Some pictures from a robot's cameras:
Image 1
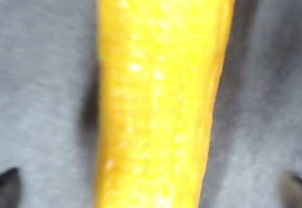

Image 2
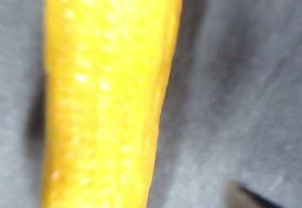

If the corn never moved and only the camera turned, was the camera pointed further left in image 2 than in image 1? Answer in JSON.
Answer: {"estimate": "no"}
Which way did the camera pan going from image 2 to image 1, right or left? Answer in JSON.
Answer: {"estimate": "left"}
